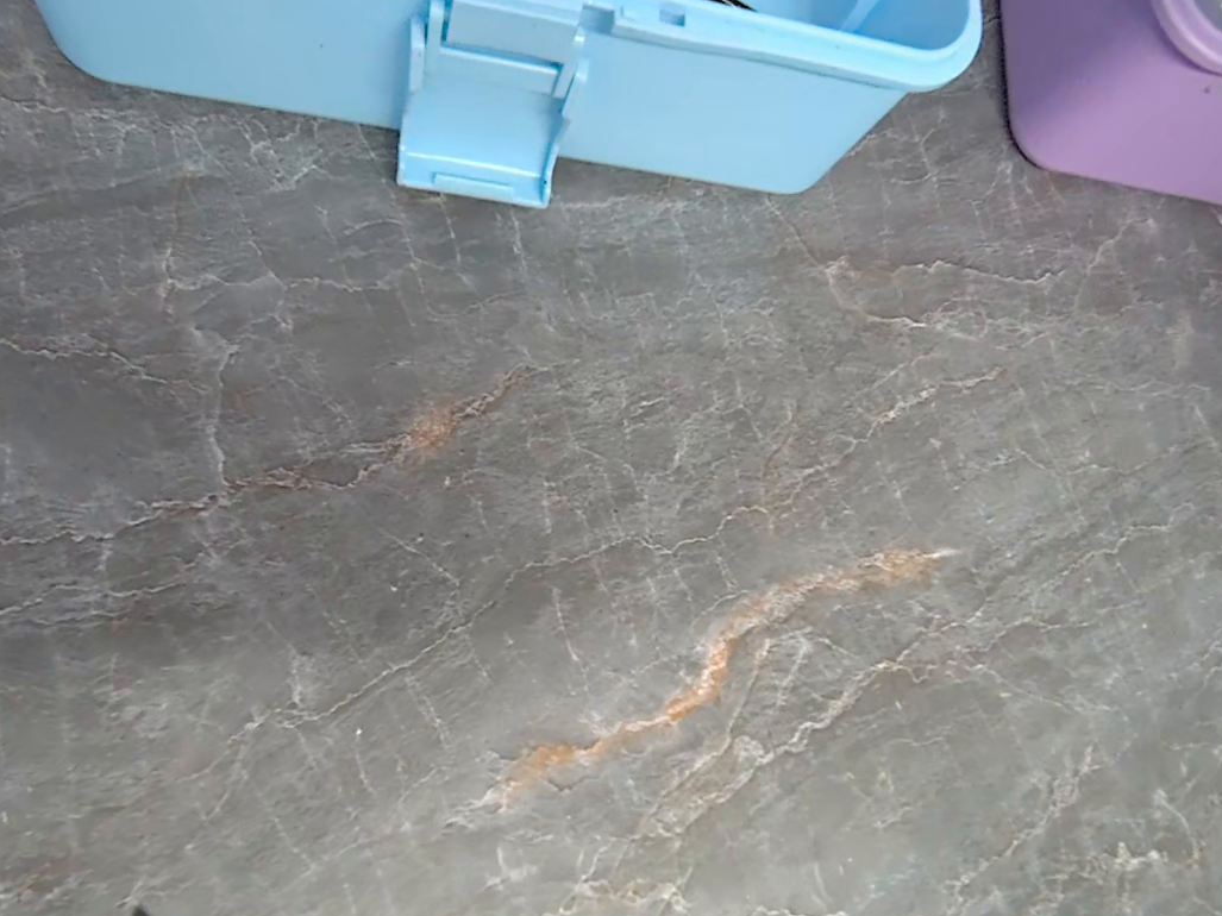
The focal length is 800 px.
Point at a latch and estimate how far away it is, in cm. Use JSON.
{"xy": [493, 49], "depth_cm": 21.5}
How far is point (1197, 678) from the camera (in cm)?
29.7
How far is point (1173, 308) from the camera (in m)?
0.324
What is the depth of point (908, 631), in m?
0.272
